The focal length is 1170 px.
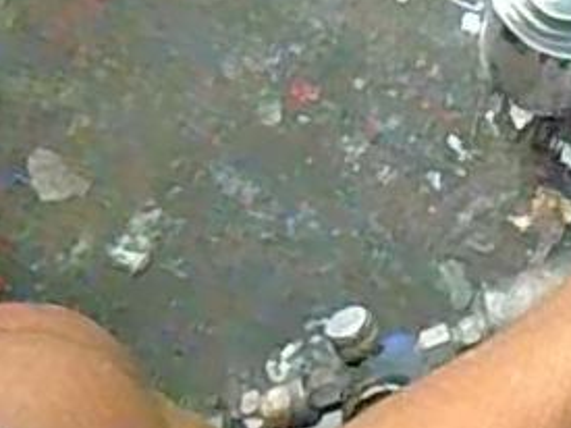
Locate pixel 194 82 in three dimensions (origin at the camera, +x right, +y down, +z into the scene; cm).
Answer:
(-6.6, -9.6, 86.2)

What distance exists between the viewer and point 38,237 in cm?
84.2

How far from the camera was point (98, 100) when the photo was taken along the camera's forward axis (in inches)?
34.08

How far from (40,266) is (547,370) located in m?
0.55

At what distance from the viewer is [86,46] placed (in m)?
0.87

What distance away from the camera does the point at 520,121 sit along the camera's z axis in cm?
82.5

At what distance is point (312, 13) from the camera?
0.86 meters

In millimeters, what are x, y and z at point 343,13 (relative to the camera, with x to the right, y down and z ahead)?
(42, -148, 861)

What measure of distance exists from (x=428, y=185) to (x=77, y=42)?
277mm

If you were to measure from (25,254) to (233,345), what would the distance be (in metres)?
0.16

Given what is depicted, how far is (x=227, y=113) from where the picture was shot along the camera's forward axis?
2.804ft

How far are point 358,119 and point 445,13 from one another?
0.334ft

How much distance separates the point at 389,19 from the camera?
85.3cm

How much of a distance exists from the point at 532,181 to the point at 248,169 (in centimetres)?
20.2

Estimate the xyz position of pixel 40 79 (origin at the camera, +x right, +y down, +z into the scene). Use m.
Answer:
(-0.175, -0.097, 0.870)

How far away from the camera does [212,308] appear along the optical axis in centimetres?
82.1

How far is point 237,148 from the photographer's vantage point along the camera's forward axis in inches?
33.47

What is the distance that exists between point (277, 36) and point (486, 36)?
0.504 feet
